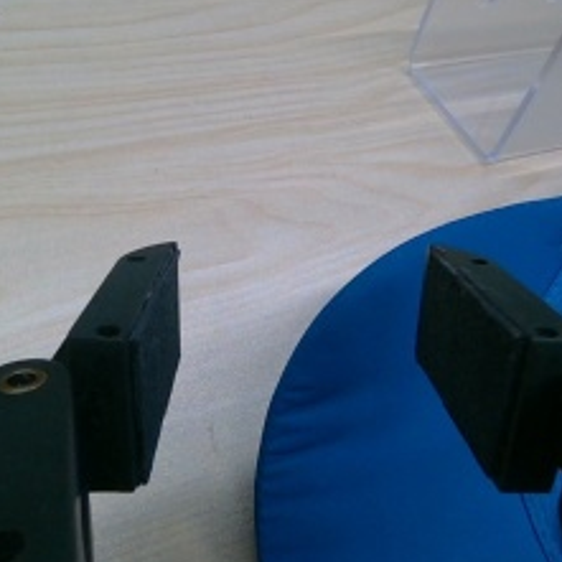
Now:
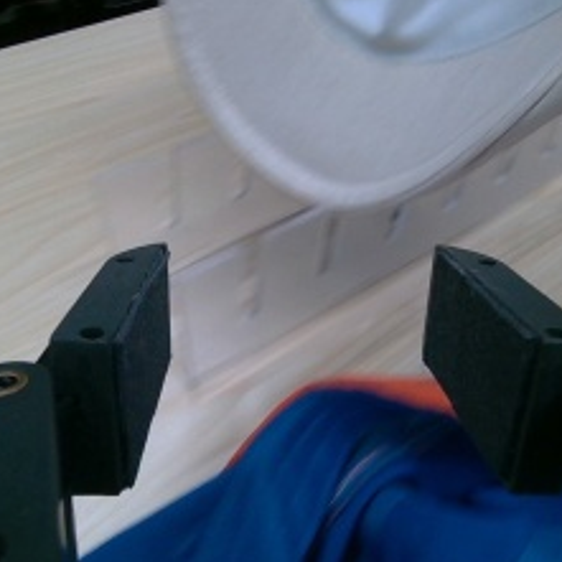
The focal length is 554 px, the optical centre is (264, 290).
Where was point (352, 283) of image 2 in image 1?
out of view
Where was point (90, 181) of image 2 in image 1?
out of view
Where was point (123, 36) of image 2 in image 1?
out of view
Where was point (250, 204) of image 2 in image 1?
[554, 12]
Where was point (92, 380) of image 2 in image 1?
on the gripper
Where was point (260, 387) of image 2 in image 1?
[547, 185]
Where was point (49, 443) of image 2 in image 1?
on the gripper
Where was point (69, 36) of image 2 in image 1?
out of view
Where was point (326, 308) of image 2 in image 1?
out of view
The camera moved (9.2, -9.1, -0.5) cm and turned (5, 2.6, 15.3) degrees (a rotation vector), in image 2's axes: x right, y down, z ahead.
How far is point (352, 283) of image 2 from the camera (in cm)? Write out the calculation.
Match in image 1: out of view, so can't triangulate
Depth by eye ≈ 25.6 cm
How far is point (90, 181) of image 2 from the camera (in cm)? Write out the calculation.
Match in image 1: out of view, so can't triangulate
Depth by eye ≈ 32.2 cm
